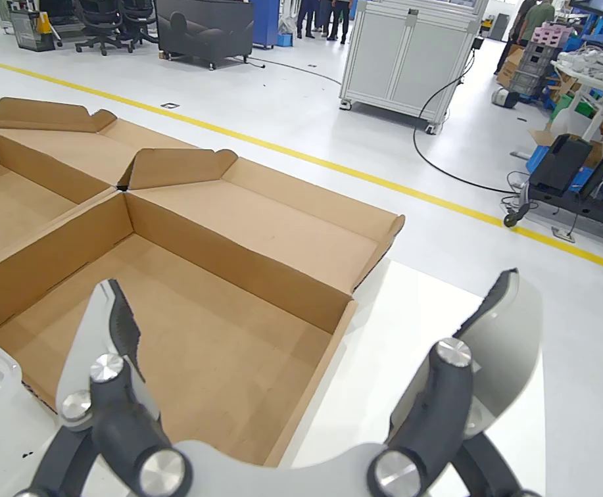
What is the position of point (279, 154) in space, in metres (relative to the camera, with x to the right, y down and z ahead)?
(-0.158, -0.603, 2.042)

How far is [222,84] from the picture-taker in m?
3.06

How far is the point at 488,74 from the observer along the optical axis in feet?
15.65

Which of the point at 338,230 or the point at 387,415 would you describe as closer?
the point at 387,415

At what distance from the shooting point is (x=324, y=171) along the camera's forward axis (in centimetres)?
195.9

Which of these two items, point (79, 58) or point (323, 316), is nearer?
point (323, 316)

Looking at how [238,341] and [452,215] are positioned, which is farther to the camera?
[452,215]

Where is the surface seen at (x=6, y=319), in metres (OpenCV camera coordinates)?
(-0.317, 0.075, 0.312)

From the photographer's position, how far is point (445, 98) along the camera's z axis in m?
2.57

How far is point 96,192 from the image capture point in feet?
1.40

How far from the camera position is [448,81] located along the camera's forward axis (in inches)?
97.95

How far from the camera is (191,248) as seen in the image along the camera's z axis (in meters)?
0.40

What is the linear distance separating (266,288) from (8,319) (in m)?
0.28

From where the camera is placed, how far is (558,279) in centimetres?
145.0

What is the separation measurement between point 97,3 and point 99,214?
13.796ft

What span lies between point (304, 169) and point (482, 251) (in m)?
1.08

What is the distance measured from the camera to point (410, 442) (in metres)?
0.07

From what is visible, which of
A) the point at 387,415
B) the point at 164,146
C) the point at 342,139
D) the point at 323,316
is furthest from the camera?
the point at 342,139

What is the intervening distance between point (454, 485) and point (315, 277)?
0.750 ft

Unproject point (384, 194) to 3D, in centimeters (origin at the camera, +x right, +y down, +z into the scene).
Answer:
(47.1, -31.5, 184.4)

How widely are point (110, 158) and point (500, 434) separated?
2.115 ft

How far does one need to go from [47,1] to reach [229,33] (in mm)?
2124

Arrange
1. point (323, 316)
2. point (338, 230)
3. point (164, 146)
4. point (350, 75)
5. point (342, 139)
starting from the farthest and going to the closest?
point (350, 75) > point (342, 139) > point (164, 146) > point (338, 230) > point (323, 316)
